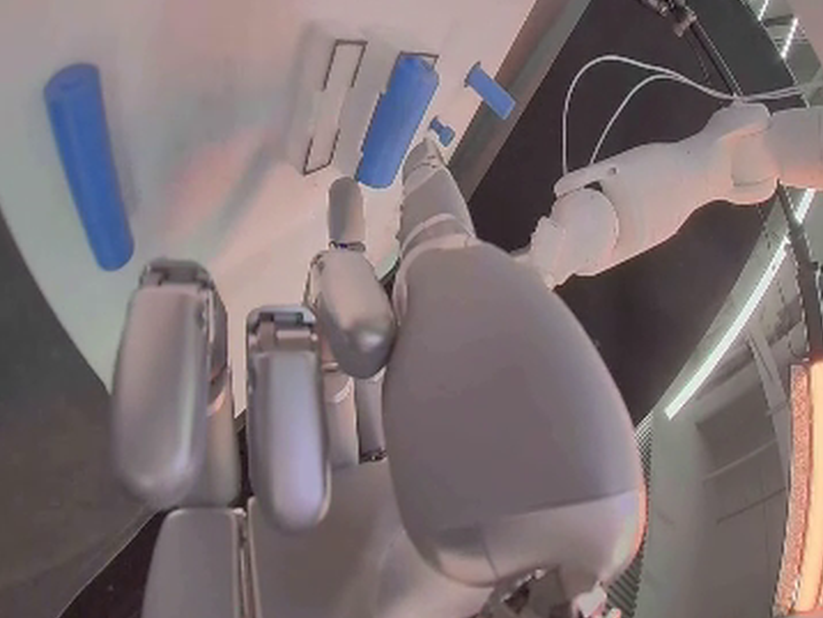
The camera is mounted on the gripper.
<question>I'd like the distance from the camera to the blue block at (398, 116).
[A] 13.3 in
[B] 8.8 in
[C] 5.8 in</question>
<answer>[C] 5.8 in</answer>
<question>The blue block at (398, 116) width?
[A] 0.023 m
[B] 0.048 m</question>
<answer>[A] 0.023 m</answer>
